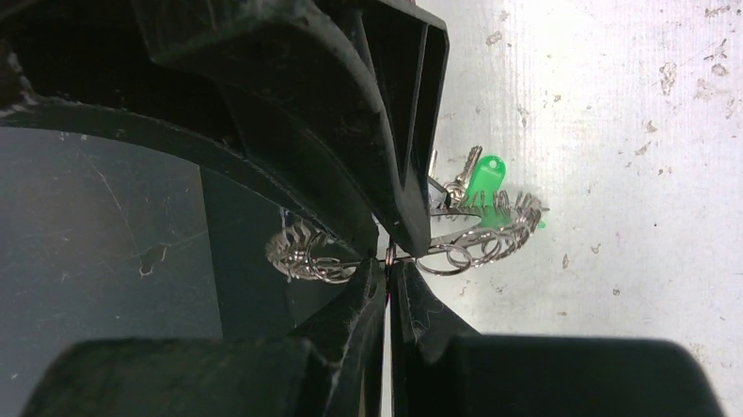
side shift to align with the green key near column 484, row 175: Right by 7 centimeters
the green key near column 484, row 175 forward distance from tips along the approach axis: 14 centimeters
